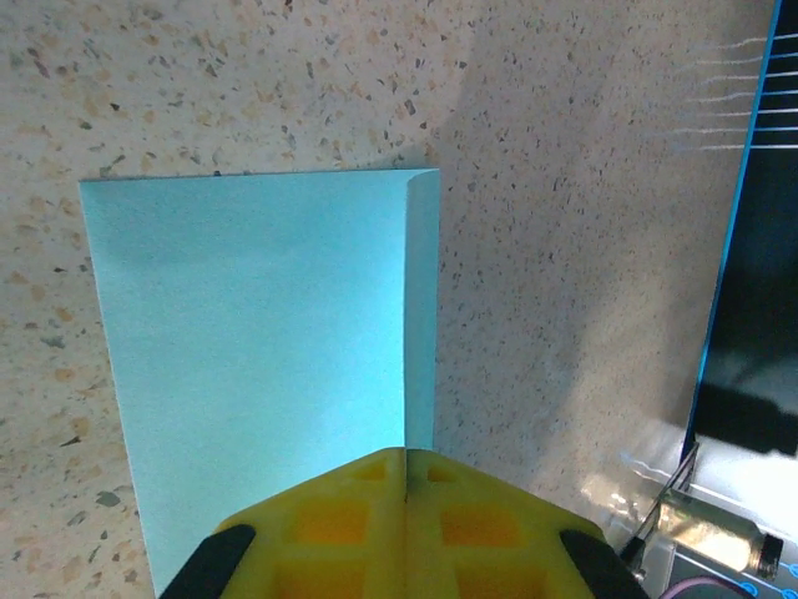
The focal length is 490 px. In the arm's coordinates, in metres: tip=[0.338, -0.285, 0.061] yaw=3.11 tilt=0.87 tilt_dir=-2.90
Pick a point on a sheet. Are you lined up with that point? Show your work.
Sheet: at (251, 351)
Spot straight below the gripper: (267, 400)
Offset right in the image ≈ -0.002 m
Offset up in the image ≈ 0.015 m
Image right, in the arm's axes = (cos(yaw), sin(yaw)) = (cos(3.11), sin(3.11)) = (-1.000, 0.032)
Image up, in the arm's axes = (-sin(yaw), cos(yaw)) = (-0.032, -1.000)
Move = offset right · image right + offset up · image up = -0.002 · (-1.000, 0.032) + 0.015 · (-0.032, -1.000) = (0.002, -0.015) m
Goal = tip + move = (0.338, -0.285) + (0.002, -0.015) = (0.340, -0.300) m
Distance to move = √(0.002² + (-0.015)²) = 0.015 m
Lined up (within 0.02 m)? 0.015 < 0.02, so yes
